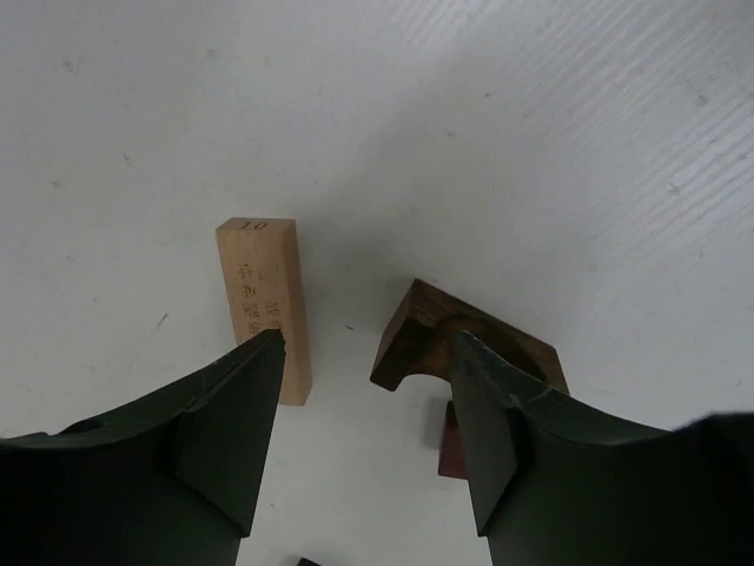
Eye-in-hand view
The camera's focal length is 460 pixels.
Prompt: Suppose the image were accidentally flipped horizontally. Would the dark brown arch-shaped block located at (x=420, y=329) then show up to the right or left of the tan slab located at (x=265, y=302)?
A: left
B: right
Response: A

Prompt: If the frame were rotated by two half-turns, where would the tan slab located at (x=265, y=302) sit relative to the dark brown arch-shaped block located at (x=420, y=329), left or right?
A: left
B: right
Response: A

